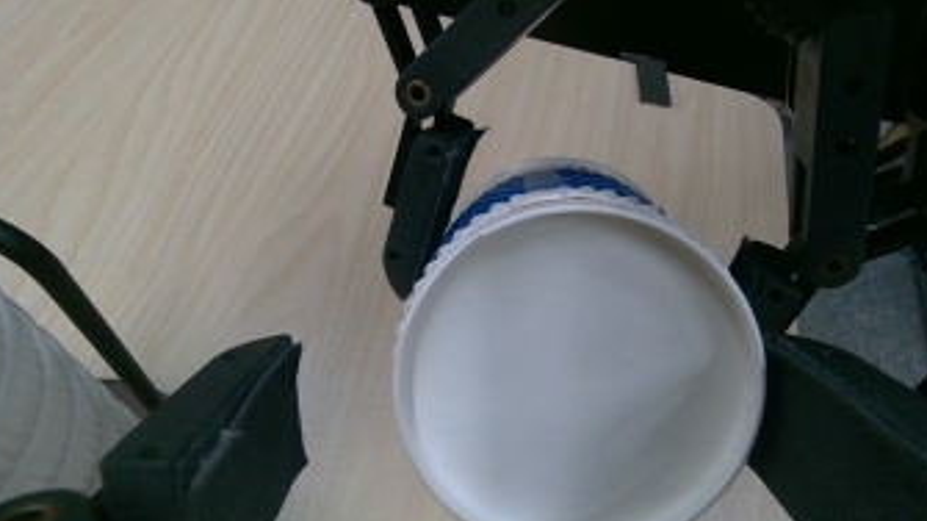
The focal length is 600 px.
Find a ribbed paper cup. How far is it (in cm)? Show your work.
Location: (579, 356)
Endpoints: (439, 252), (711, 501)
Apparent span = √((711 − 439)² + (501 − 252)²) = 369 px
True span ≈ 5.2 cm
Distance from the camera = focal length × true span / apparent span = 600 × 5.2 / 369 = 8.5 cm
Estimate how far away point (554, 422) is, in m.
0.100
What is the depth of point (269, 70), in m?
0.353
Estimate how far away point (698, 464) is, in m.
0.085
